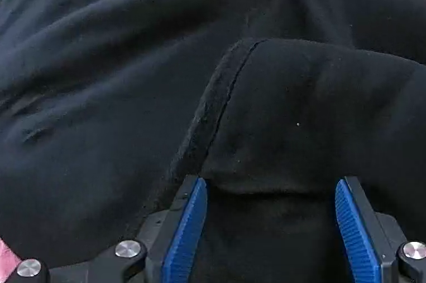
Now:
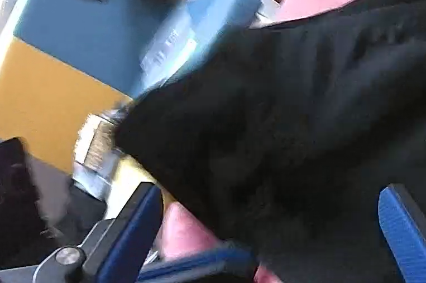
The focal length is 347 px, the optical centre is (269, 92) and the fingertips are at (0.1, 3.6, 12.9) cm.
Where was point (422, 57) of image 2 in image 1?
out of view
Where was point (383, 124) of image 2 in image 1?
[99, 54]
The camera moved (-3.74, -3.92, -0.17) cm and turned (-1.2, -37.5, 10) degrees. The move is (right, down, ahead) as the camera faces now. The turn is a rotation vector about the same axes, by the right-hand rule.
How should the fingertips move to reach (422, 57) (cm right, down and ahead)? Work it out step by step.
In image 1: out of view, so can't triangulate
Estimated depth ~ 18.7 cm
Right of the camera ~ 8.9 cm
Down from the camera ~ -2.1 cm
Offset = (right, down, depth) - fingertips = (8.9, -2.1, 18.7) - (0.1, 3.6, 12.9) = (8.8, -5.7, 5.8) cm
Is that point where the fingertips would close? no
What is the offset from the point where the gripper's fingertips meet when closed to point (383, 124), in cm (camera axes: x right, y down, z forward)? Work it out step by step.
In image 1: (99, 54)
Lens distortion: large, but it mostly cancels out here
Corrected for the turn = (99, 54) rotated by (1.2, 37.5, -10) degrees = (334, 58)
Parallax in y = 58 - 124 = -66 px
Pixels from centre = 58 - 92 = -34 px
Depth = (focal length * move down - pixels from centre * move ahead) / parallax = (347 * (-3.92) - (-34) * (-0.17)) / (-66) = (-1360.24 - 5.78) / (-66) = -1366.02 / (-66) = 20.7 cm
Right of the camera ~ 7.1 cm
Down from the camera ~ 2.0 cm
Offset = (right, down, depth) - fingertips = (7.1, 2.0, 20.7) - (0.1, 3.6, 12.9) = (7.0, -1.6, 7.8) cm
Is that point where the fingertips would close? no
